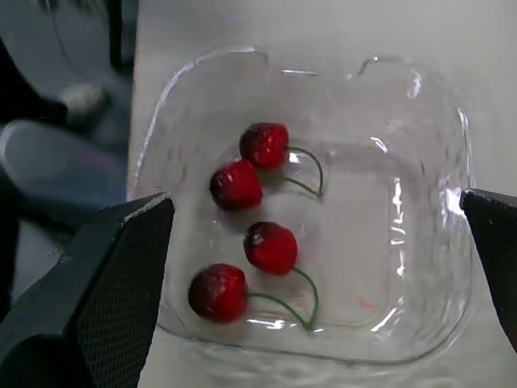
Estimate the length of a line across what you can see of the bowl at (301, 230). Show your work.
Real span ≈ 18.6 cm
Edges: (293, 352), (312, 73)
Apparent span = sqrt((312 - 293)^2 + (352 - 73)^2) = 280 px
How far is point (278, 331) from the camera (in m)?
0.23
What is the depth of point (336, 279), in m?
0.24
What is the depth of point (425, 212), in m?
0.26
